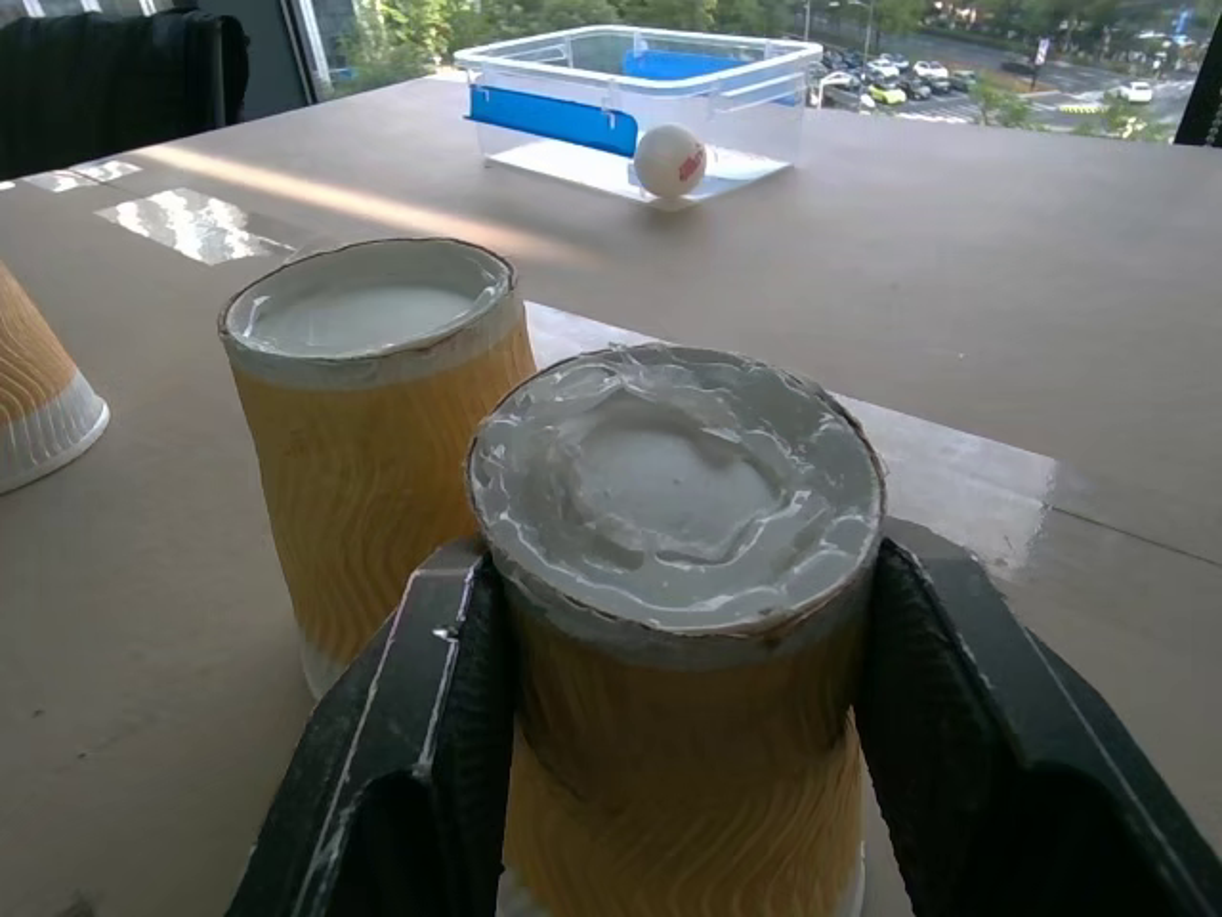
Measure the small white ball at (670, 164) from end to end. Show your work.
Real size ≈ 3.8 cm
Endpoints: (670, 125), (670, 199)
Size in pixels = 199 - 125 = 74 px
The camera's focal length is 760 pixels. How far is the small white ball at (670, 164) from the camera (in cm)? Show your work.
Distance from the camera = focal length * real size / size in pixels = 760 * 3.8 / 74 = 39.0 cm
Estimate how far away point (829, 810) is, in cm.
8.8
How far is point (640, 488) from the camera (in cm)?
8.5
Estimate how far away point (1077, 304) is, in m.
0.296
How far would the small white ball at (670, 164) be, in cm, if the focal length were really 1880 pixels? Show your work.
Distance from the camera = focal length * real size / size in pixels = 1880 * 3.8 / 74 = 96.5 cm
